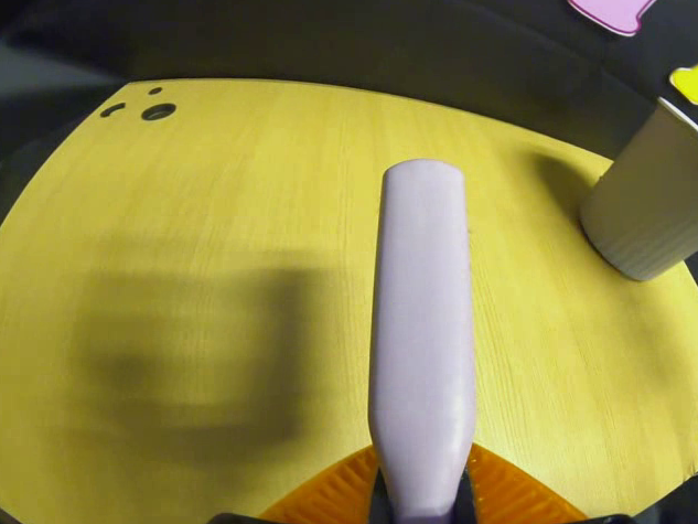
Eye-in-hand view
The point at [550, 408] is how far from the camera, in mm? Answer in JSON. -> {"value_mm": 266}
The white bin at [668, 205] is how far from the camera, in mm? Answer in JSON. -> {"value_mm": 292}
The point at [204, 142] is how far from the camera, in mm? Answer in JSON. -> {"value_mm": 414}
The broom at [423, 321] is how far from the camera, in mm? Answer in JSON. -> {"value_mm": 109}
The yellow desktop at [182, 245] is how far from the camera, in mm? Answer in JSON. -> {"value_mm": 318}
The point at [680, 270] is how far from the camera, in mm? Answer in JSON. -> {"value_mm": 455}
